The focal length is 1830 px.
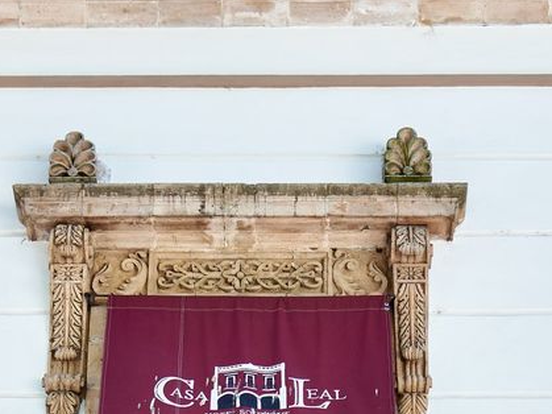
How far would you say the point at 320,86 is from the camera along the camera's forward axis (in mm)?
11679

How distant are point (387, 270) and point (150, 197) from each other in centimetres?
149

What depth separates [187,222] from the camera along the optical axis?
11.0 metres

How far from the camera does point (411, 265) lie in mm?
10887

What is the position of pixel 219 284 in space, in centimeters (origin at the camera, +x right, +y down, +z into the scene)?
(-34, 46, 1100)

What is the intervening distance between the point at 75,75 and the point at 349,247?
84.5 inches

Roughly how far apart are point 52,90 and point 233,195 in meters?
1.56

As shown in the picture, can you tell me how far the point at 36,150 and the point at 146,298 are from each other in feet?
4.28

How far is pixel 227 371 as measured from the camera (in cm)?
1064

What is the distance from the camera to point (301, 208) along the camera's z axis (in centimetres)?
1094

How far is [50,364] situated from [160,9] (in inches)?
99.7

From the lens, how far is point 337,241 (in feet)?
36.3

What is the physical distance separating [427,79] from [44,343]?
2.97 metres

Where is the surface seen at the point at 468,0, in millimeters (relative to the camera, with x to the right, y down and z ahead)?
(1244, -1334, 11846)

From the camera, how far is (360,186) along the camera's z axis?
432 inches

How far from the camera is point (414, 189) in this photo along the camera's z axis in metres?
10.9

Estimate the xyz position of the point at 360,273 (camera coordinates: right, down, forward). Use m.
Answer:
(0.51, 0.40, 11.02)

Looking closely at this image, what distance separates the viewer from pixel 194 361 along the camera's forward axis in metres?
10.7
